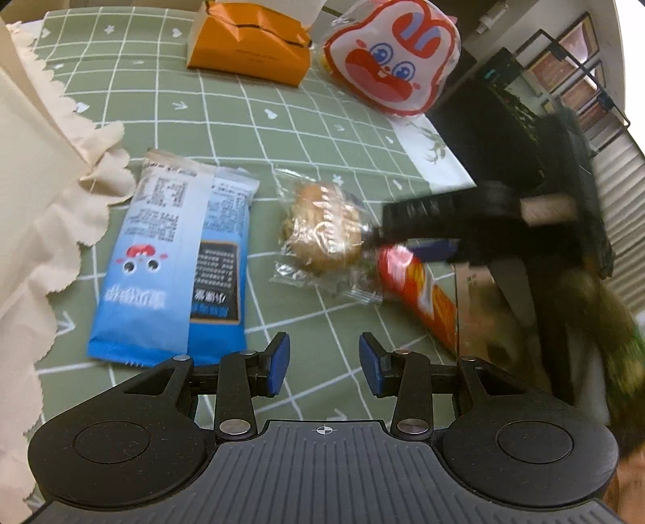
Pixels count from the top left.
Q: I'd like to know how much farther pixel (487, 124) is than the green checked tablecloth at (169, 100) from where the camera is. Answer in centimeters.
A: 151.3
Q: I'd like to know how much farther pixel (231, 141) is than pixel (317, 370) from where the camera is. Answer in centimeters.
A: 5.6
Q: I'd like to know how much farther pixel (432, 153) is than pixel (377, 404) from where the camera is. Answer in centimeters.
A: 28.0
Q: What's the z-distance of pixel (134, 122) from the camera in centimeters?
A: 20.1
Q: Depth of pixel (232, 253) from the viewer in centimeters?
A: 18.1
